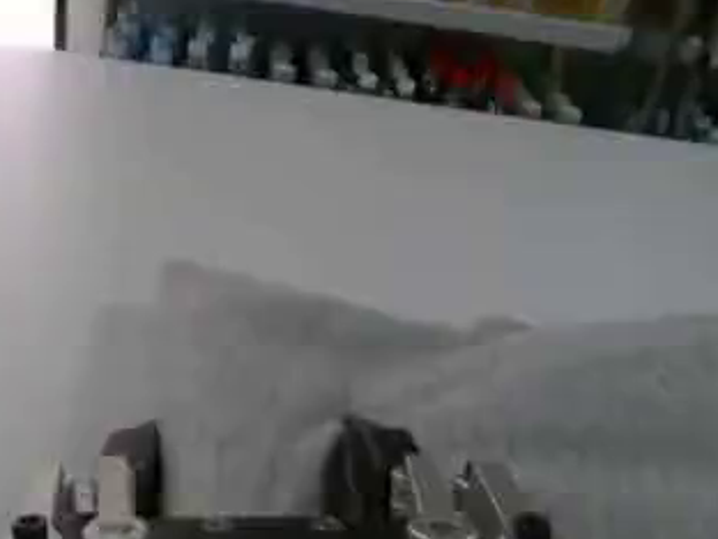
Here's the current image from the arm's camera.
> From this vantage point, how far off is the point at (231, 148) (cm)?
42.8
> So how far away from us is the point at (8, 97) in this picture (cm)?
42.4
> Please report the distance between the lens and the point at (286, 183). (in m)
0.405
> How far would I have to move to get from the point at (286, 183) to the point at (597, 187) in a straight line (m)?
0.198
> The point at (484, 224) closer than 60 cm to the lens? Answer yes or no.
yes
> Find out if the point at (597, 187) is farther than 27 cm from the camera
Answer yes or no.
yes
